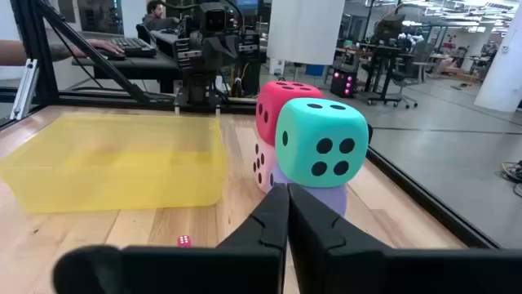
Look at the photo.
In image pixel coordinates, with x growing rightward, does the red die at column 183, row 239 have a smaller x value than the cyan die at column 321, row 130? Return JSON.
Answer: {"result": "yes"}
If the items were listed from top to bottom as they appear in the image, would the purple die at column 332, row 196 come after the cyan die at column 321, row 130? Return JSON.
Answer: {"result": "yes"}
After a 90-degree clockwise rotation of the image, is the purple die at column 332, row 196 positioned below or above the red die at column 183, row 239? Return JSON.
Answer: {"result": "below"}
